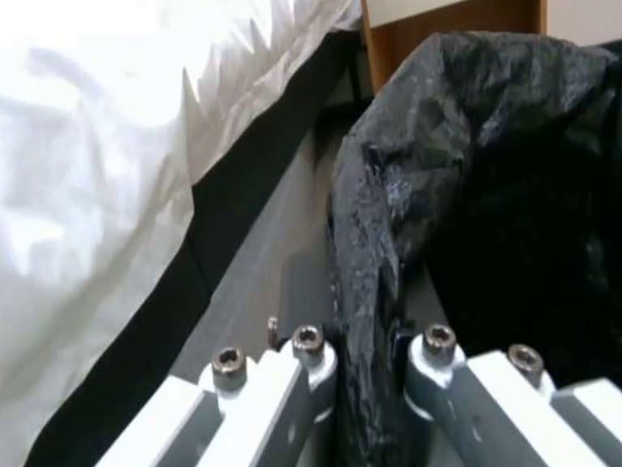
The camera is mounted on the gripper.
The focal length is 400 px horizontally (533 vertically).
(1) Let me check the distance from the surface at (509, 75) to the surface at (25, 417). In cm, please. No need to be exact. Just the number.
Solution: 32
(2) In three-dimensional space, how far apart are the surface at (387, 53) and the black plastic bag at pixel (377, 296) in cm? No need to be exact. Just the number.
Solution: 105
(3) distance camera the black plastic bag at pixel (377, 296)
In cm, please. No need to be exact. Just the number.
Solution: 10
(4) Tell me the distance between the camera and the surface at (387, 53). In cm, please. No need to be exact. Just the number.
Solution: 107
